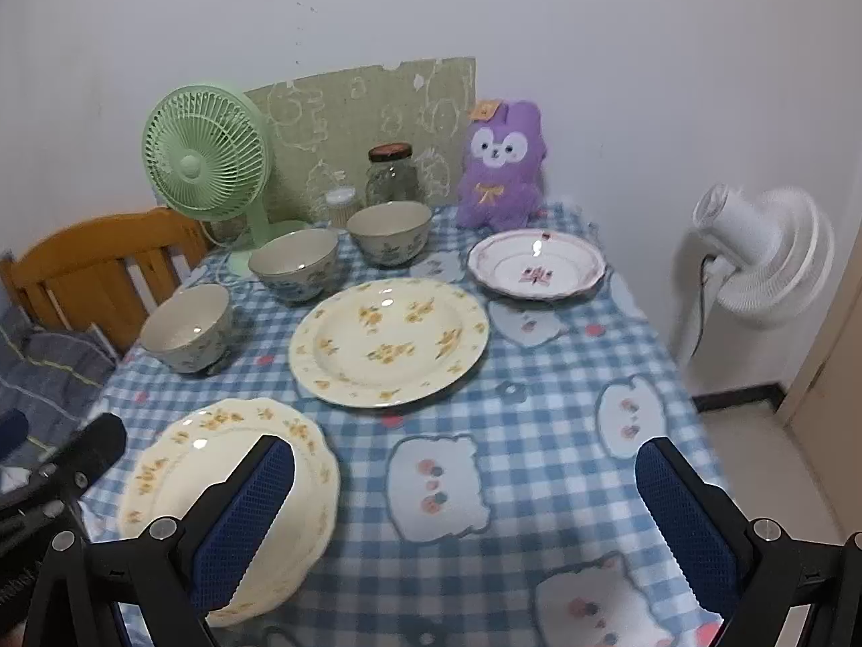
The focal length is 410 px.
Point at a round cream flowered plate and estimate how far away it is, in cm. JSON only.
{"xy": [391, 340], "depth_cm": 44.7}
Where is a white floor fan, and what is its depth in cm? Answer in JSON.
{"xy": [765, 258], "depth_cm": 58.1}
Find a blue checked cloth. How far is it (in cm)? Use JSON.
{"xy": [535, 386], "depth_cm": 38.3}
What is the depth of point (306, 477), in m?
0.297
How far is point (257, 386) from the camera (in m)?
0.405
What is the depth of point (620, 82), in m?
0.604
